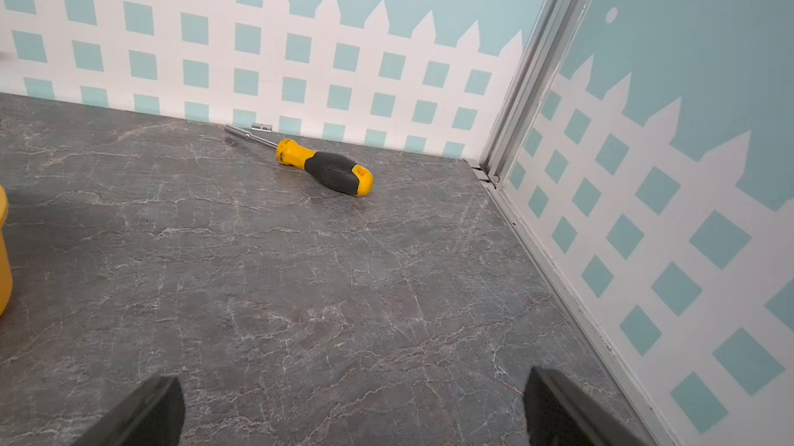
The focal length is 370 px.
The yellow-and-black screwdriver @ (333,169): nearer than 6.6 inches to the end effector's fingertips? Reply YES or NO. NO
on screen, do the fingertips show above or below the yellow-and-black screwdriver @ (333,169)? below
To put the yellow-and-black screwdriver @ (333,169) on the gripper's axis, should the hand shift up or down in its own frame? down
